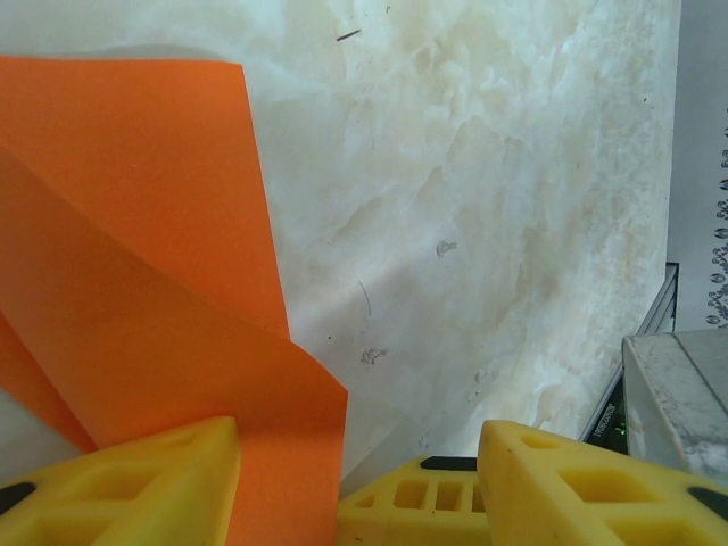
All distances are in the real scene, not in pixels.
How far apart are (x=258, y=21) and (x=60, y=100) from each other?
0.050m

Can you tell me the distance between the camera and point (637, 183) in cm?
38.1

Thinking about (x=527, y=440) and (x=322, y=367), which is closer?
(x=527, y=440)

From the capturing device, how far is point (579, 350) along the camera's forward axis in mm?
319

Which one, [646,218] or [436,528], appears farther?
[646,218]

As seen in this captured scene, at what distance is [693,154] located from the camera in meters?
0.499

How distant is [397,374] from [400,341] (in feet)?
0.040

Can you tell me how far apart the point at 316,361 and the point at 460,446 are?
10.7 cm

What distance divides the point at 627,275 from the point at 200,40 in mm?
408

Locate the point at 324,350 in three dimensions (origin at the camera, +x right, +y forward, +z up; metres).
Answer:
(-0.010, 0.135, -0.022)

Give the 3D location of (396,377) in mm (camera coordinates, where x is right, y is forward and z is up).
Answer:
(14, 163, -36)

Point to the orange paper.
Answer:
(147, 262)

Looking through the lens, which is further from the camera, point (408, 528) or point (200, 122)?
point (408, 528)

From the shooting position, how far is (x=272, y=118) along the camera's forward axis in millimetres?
112

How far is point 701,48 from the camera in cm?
45.3

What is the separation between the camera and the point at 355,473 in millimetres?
153

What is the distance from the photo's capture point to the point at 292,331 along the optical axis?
125 mm

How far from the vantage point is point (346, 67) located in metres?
0.128
